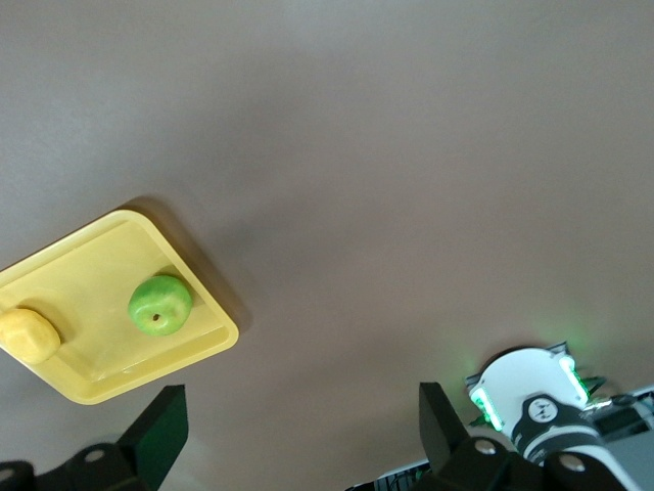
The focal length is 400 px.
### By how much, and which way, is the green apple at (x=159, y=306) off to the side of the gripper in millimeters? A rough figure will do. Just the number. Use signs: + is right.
-209

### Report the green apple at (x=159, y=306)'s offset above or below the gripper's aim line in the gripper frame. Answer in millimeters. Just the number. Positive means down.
59

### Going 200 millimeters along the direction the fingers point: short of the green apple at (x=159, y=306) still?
yes

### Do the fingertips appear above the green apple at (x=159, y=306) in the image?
no

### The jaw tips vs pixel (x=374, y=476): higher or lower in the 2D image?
higher

